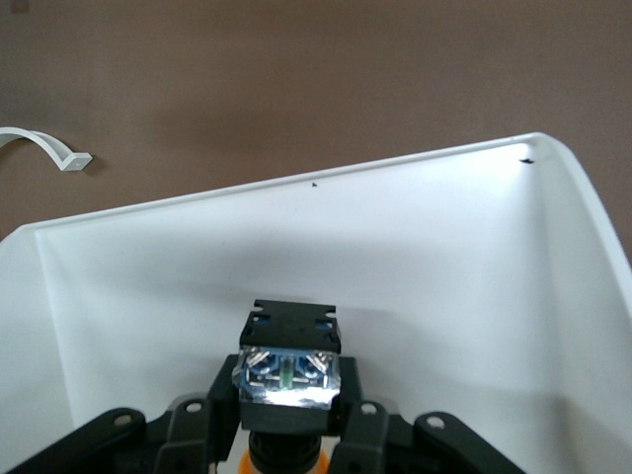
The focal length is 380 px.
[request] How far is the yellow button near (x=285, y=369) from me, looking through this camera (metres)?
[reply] Approx. 0.130 m
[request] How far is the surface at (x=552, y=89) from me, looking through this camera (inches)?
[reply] Approx. 13.4 in
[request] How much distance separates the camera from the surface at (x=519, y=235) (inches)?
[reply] Approx. 6.3 in
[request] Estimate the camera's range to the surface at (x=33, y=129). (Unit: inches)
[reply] Approx. 16.9 in
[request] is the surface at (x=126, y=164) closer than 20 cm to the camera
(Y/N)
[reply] N
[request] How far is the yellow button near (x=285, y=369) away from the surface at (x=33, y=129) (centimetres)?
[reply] Approx. 46.5 cm
